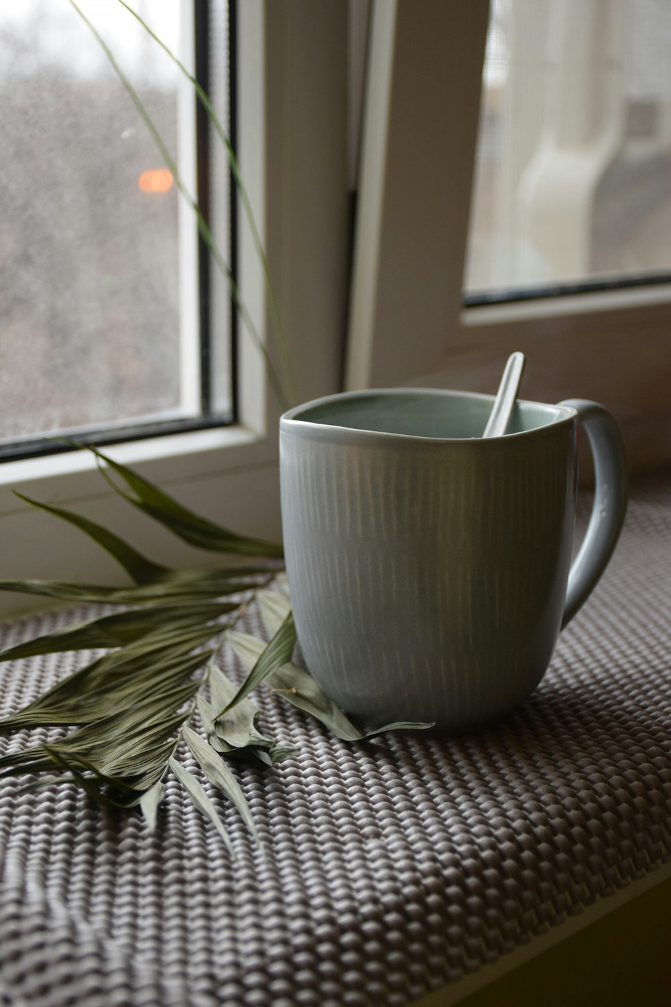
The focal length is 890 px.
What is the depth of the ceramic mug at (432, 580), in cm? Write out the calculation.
Endpoints: (281, 523), (624, 523)
Physical size: about 13.4 cm
Apparent size = 624 - 281 = 343 px
Distance from the camera = focal length * physical size / apparent size = 890 * 13.4 / 343 = 34.8 cm
